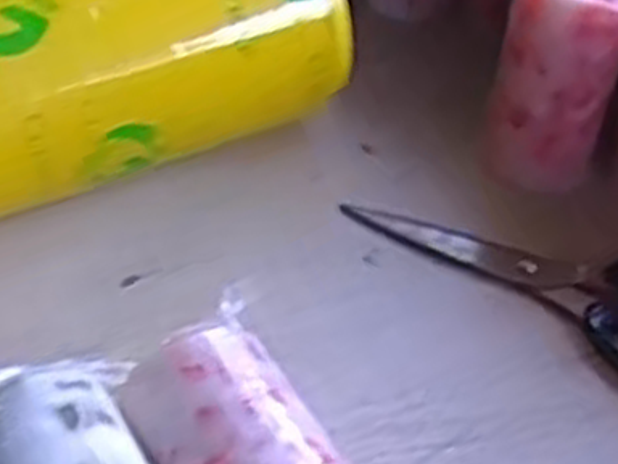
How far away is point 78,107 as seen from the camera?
45.8cm

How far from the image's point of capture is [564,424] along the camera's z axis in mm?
434

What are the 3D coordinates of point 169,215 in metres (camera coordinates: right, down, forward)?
(-0.056, -0.007, 0.504)

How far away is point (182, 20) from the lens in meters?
0.470

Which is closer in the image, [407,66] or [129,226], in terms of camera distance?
[129,226]

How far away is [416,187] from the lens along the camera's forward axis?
0.523 metres

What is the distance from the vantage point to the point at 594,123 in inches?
19.54

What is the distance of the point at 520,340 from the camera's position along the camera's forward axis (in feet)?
1.508

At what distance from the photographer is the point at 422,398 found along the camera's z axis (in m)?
0.443

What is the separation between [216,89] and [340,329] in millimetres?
107

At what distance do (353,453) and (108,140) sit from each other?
5.95 inches

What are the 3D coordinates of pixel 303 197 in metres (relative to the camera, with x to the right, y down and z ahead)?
(-0.002, -0.015, 0.514)

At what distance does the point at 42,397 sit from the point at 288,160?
0.631 feet

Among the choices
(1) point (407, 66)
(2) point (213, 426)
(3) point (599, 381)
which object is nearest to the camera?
(2) point (213, 426)

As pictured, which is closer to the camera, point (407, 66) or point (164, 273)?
point (164, 273)

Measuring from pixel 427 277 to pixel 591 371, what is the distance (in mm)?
75

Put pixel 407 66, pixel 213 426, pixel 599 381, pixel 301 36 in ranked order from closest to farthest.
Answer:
pixel 213 426 < pixel 599 381 < pixel 301 36 < pixel 407 66

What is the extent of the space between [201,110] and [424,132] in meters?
0.113

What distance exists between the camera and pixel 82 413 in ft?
1.223

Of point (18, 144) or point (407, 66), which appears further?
point (407, 66)

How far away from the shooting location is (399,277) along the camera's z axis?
484 millimetres

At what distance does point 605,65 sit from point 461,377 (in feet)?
0.455

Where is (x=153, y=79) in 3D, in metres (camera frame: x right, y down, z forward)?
(-0.059, -0.058, 0.469)
